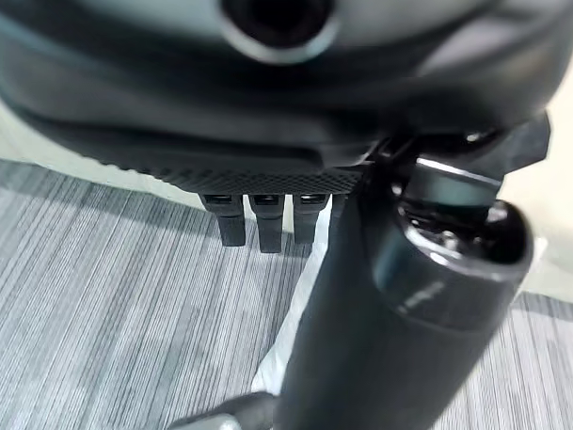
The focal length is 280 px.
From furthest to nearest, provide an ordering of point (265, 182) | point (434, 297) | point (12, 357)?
point (12, 357)
point (265, 182)
point (434, 297)

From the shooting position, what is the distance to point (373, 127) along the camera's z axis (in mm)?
57

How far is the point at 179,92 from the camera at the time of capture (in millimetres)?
50

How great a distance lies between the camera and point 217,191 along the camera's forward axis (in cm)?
9.1

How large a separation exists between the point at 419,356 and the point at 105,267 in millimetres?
632

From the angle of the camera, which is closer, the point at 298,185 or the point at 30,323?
the point at 298,185

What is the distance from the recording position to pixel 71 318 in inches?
20.68

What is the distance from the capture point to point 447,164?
0.176 feet

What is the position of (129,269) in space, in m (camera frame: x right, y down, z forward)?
(-0.307, 0.107, 0.574)

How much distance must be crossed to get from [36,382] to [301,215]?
0.620 metres

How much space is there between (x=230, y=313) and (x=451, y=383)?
57.8 cm

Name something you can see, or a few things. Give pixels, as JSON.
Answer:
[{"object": "white cushion", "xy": [288, 348]}]

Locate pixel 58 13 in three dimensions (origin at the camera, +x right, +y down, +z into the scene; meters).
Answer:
(-0.031, -0.027, 0.041)

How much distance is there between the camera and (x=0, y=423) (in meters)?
0.454

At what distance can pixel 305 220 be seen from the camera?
0.135 meters

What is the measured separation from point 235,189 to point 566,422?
1115mm

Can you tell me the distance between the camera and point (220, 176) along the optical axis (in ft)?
0.257

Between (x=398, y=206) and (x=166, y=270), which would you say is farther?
(x=166, y=270)
